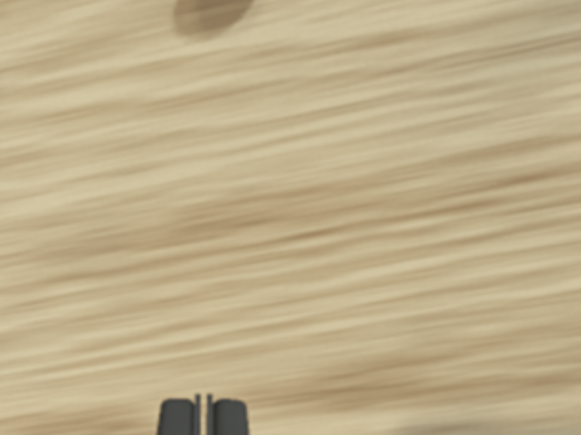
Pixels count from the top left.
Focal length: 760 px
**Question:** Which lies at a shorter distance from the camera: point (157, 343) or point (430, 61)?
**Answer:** point (430, 61)

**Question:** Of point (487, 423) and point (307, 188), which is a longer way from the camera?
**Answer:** point (487, 423)

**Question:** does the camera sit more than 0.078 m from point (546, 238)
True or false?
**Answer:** true

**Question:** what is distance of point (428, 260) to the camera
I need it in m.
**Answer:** about 0.141 m

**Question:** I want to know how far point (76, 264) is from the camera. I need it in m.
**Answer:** about 0.141 m

